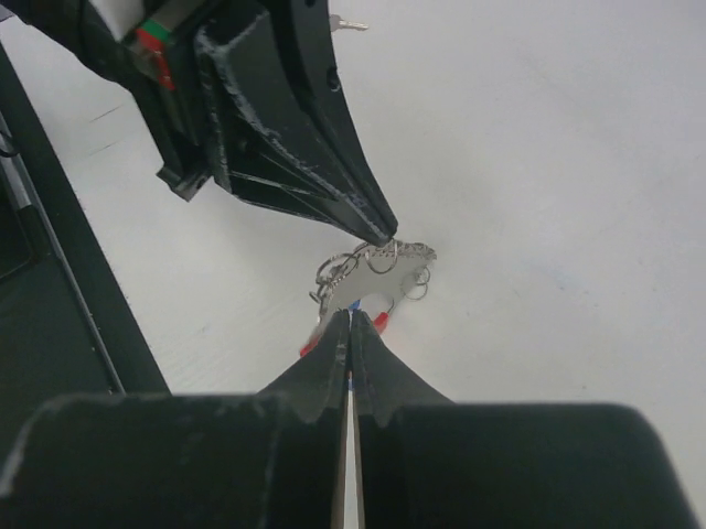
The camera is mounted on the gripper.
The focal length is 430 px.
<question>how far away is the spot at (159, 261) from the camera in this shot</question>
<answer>Roughly 37.0 cm.</answer>
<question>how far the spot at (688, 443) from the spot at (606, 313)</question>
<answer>That's roughly 10.1 cm.</answer>
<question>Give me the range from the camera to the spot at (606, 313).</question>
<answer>33.4 cm.</answer>
